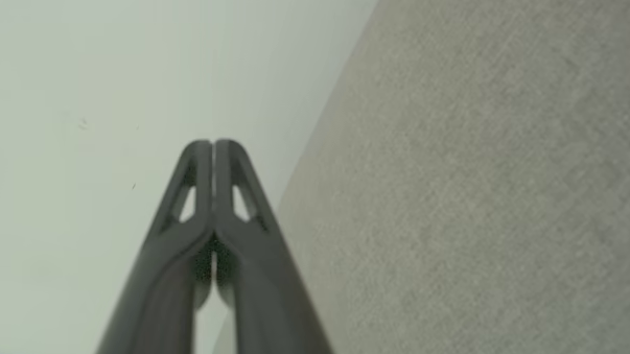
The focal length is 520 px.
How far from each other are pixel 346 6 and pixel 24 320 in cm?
88.5

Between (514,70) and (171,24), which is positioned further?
(171,24)

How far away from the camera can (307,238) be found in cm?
42.7

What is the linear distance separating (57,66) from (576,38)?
2.040 ft

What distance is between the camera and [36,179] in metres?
0.755

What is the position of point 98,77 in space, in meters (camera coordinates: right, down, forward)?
(-0.295, -0.136, 0.653)

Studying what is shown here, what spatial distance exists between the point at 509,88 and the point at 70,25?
559mm

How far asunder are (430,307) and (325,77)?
468 millimetres

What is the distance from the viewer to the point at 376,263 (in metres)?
0.314

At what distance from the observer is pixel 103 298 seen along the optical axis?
37.79 inches

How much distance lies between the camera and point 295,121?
73.1cm

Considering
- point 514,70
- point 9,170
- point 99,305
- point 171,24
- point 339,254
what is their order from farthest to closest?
point 99,305 → point 9,170 → point 171,24 → point 339,254 → point 514,70

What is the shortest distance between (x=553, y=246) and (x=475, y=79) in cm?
9.0

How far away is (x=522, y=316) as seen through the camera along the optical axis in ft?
0.702

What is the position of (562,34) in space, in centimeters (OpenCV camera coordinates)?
(9.5, -5.6, 21.6)

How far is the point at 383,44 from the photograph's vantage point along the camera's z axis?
0.364 meters

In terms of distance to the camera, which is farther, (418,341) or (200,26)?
(200,26)

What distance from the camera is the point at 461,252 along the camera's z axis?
0.250 metres

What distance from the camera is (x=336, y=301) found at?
35.5 centimetres

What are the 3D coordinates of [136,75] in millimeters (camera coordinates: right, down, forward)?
(-241, -138, 657)

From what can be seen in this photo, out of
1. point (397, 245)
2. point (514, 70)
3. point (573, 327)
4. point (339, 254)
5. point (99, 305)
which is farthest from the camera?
point (99, 305)

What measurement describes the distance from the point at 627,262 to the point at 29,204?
83.2 centimetres

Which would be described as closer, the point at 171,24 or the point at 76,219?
the point at 171,24
